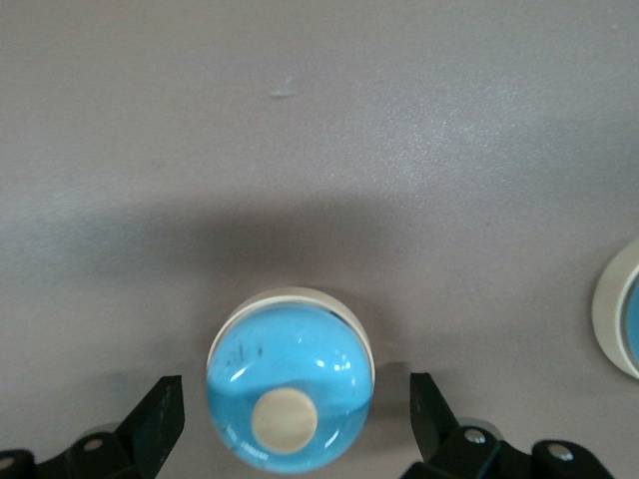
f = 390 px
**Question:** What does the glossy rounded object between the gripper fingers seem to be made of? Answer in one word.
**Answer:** Plastic

**Question:** whether the point located at (291, 384) is farther from the viewer than the surface at (373, 396)
Yes or no?
**Answer:** no

**Question:** Say the depth of the surface at (199, 55).
**Answer:** approx. 14 cm

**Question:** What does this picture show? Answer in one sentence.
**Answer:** A shiny blue rounded object with a cream rim and a cream circle on it sits on a plain grey surface between two black gripper fingers, with part of a similar object at the right edge.

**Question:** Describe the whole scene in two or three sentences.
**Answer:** The camera looks at a mostly bare, smooth grey surface with soft shadows and a small pale mark near the top. Near the bottom, a glossy blue rounded object with a cream rim and a cream circle sits between two black gripper fingers. Another cream-rimmed object with a blue middle is partly cut off at the right edge.

**Question:** How far off is the surface at (403, 80) from whoever took this picture?
**Answer:** approx. 14 cm

**Question:** Measure the point located at (291, 384) to the surface at (373, 396), straight line.
**Answer:** approx. 5 cm

